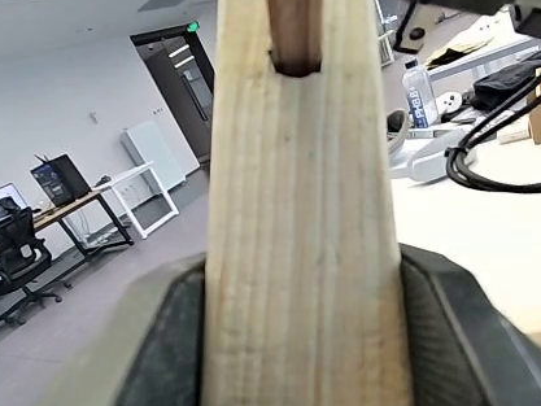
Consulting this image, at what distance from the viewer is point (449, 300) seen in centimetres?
6.3

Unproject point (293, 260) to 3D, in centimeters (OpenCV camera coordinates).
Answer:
(0.5, 1.2, 7.9)

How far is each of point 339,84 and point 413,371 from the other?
6.4 centimetres

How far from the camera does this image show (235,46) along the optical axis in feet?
0.32

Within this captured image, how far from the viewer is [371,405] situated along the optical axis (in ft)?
0.23

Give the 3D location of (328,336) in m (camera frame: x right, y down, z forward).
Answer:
(0.011, 0.026, 0.074)

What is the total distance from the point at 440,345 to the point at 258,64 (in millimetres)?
71

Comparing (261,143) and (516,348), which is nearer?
(516,348)

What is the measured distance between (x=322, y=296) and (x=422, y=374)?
0.074 ft

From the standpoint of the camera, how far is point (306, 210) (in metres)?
0.08

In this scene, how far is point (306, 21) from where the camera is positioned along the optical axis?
8.4cm

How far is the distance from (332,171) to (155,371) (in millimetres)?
53

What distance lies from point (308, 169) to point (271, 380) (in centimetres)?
4.4

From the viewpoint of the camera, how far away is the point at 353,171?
0.09m

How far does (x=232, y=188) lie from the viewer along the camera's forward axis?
8.5cm

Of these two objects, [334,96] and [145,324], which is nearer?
[145,324]

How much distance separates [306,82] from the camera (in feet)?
0.30

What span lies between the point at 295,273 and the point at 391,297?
0.064 ft

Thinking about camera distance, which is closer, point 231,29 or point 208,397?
point 208,397

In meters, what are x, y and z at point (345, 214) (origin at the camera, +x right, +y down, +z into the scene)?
(0.016, 0.003, 0.082)

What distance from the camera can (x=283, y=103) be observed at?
9.1cm
